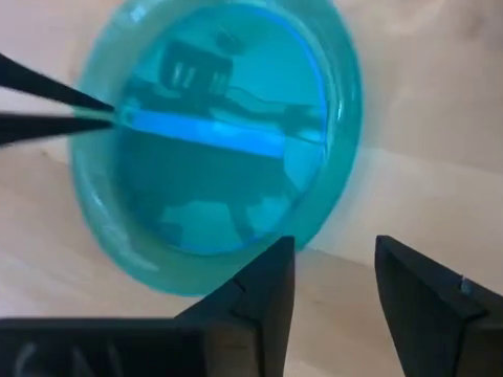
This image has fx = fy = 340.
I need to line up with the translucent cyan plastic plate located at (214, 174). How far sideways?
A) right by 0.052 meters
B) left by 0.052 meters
B
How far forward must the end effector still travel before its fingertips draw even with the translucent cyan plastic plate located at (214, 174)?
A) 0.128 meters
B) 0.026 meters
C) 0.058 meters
C
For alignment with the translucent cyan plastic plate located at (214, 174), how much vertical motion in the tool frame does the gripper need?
up by 0.007 meters
